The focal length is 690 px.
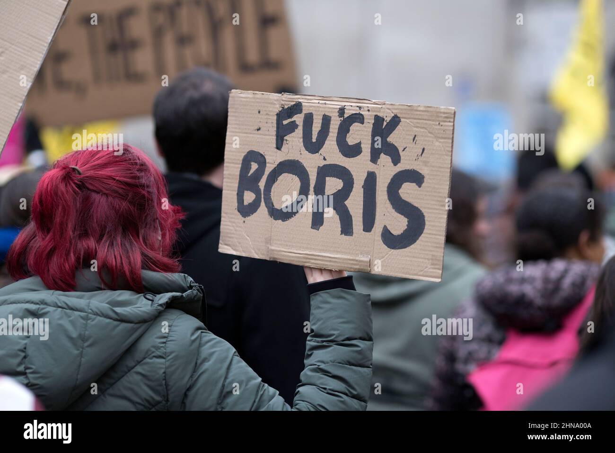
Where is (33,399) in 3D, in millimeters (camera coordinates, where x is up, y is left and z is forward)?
(-249, 396, 1003)

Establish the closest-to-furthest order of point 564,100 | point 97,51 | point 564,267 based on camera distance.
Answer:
1. point 564,267
2. point 97,51
3. point 564,100

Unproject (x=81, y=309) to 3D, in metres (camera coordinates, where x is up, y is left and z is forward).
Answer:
(-0.16, 0.44, 1.36)

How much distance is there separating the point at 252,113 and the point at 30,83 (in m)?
0.56

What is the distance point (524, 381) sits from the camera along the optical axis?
2518 mm

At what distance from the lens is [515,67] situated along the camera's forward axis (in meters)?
11.1

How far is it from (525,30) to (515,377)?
382 inches

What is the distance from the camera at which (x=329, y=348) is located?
5.15 feet

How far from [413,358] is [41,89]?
2.53 meters

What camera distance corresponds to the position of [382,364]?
3211mm

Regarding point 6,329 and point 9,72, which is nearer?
point 6,329

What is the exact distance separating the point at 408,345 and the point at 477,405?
45 cm

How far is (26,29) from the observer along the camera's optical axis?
5.74ft

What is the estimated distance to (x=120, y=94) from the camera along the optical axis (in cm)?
378

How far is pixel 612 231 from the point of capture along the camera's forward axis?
4.36 metres

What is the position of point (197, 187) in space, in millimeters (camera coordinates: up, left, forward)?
(119, 338, 2139)

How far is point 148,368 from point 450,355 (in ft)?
5.77

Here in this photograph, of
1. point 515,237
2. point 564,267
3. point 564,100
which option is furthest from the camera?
point 564,100

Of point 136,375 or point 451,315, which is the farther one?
point 451,315

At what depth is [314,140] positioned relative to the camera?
66.4 inches

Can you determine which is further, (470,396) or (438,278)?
(470,396)

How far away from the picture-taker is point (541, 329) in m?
2.59

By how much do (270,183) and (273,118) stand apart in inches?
6.3
